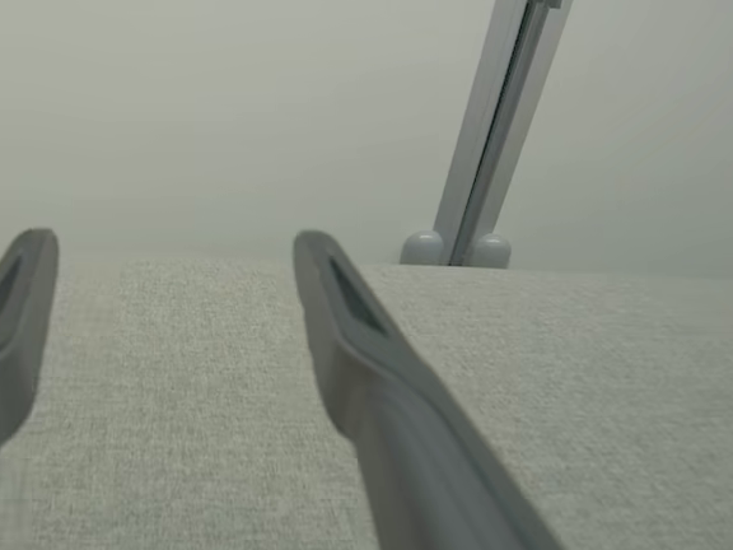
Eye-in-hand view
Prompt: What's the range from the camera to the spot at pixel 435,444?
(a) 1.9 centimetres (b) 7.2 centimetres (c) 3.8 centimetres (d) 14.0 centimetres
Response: b

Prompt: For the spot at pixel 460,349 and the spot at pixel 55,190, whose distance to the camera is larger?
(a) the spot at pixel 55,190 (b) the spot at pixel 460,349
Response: a

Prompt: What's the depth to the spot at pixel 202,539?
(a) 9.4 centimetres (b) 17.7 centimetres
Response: b

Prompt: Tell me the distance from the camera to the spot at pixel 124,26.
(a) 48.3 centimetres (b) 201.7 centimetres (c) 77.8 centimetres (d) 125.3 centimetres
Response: a

